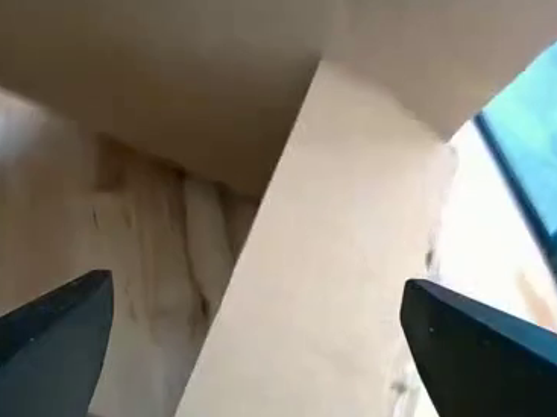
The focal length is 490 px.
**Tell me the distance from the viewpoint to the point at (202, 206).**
It's 360 mm away.

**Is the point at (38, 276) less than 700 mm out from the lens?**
yes

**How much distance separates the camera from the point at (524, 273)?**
It's roughly 414 mm from the lens.

